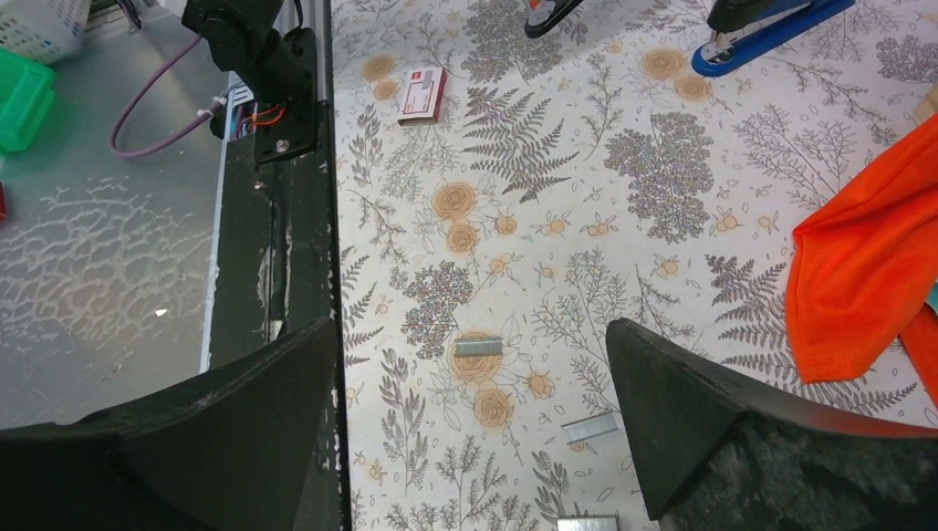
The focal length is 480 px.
jaw tips to the red-and-white card forward along the gripper's pointing direction (centimetres): 37
the red-and-white card sideways correction (centimetres): 5 to the left
